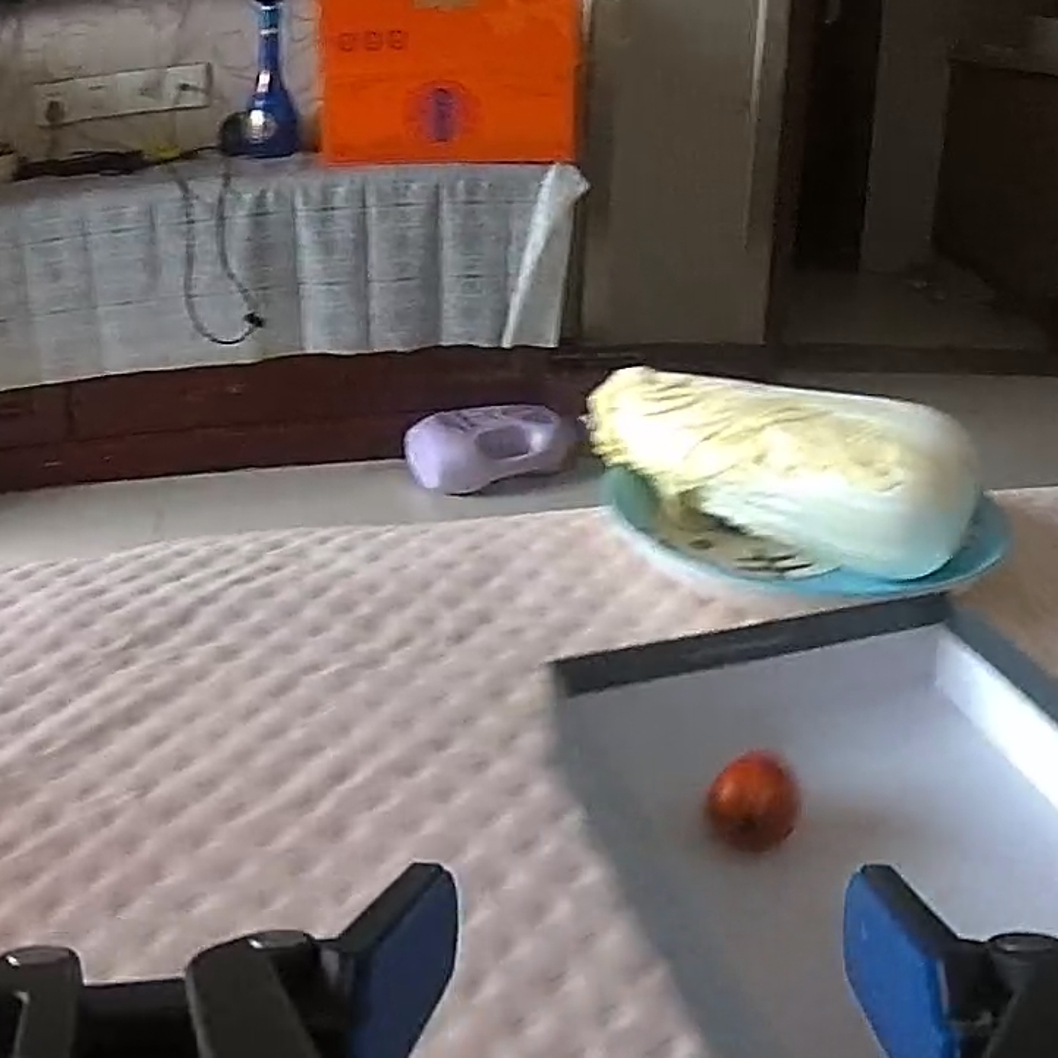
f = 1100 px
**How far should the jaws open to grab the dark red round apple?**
It measures about 3.2 centimeters.

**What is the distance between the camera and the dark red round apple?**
Somewhere near 35.2 centimeters.

